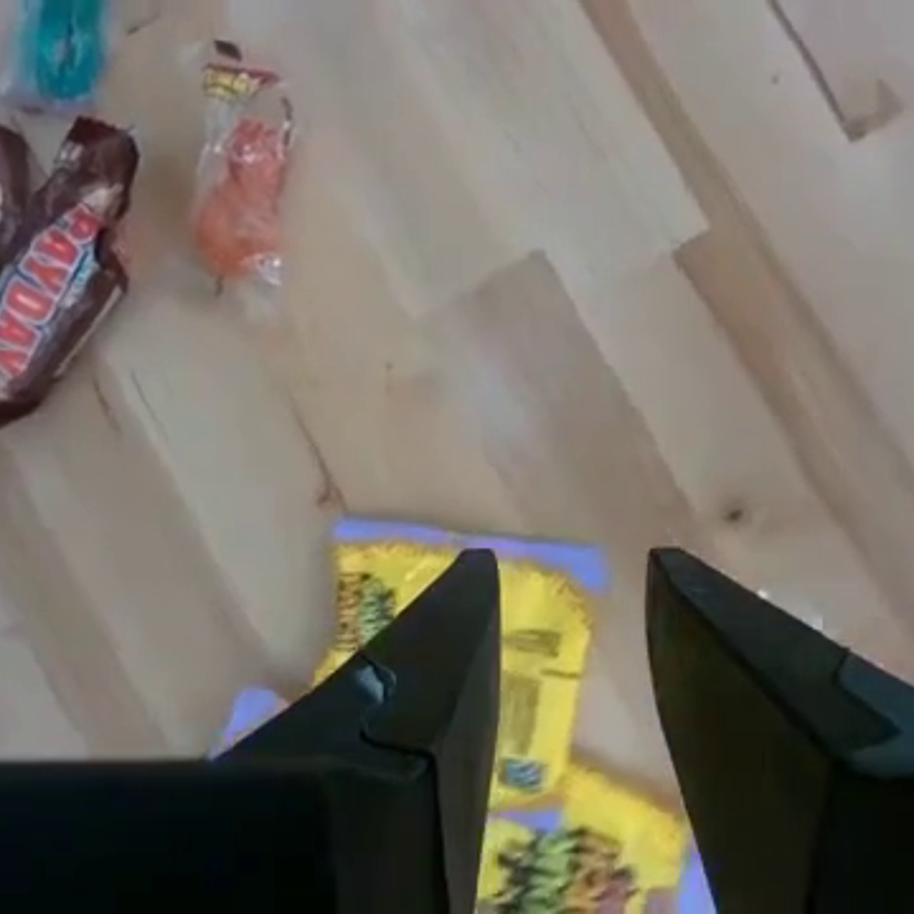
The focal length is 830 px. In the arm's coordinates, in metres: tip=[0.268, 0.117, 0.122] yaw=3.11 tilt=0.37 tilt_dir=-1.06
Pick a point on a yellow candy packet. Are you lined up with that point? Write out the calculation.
Yellow candy packet: at (397, 557)
Where the gripper would land: (640, 499)
Offset right in the image ≈ -0.068 m
Offset up in the image ≈ -0.016 m
Image right, in the arm's axes = (cos(yaw), sin(yaw)) = (cos(3.11), sin(3.11)) = (-1.000, 0.032)
Image up, in the arm's axes = (-sin(yaw), cos(yaw)) = (-0.032, -1.000)
Move = offset right × image right + offset up × image up = -0.068 × (-1.000, 0.032) + (-0.016) × (-0.032, -1.000) = (0.069, 0.014) m
Goal = tip + move = (0.268, 0.117) + (0.069, 0.014) = (0.337, 0.131) m
Length of the move = √(0.069² + 0.014²) = 0.070 m
Lined up (within 0.02 m)? 0.070 ≥ 0.02, so no
